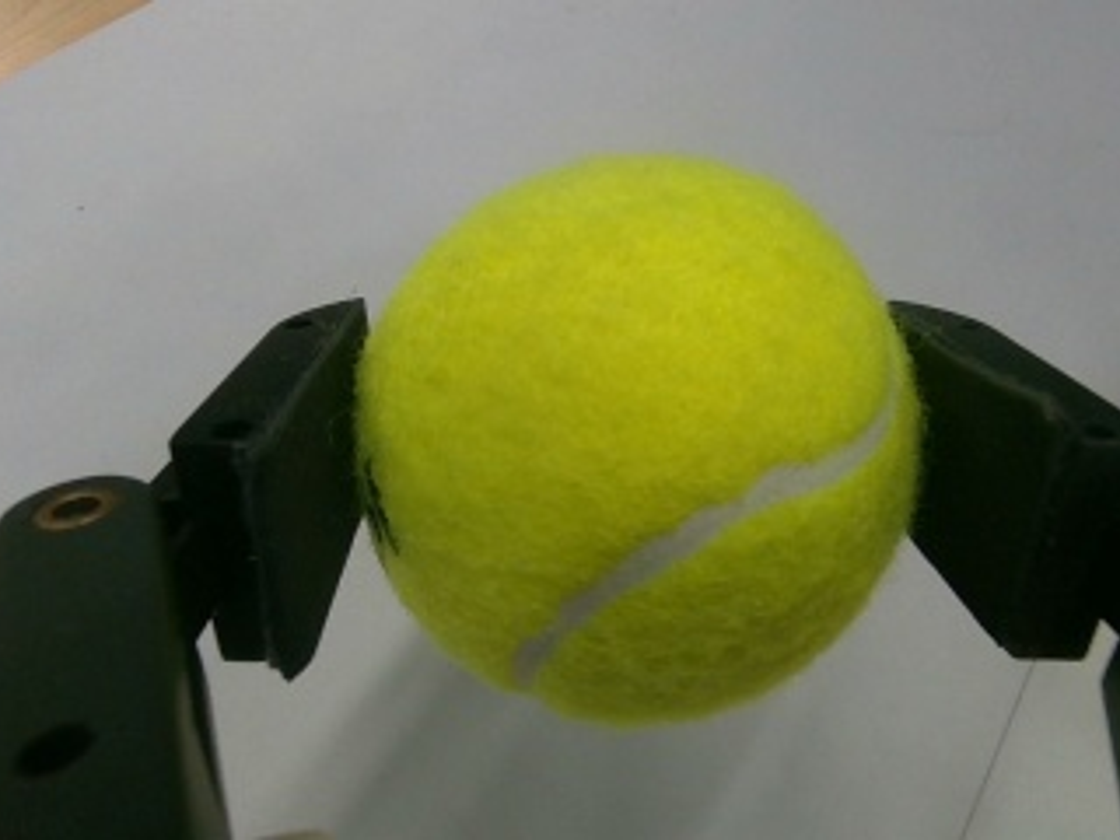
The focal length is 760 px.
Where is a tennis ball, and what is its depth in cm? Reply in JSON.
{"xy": [638, 407], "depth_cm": 5.7}
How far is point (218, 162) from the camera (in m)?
0.20
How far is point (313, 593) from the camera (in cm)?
8.5
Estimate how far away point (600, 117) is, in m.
0.23
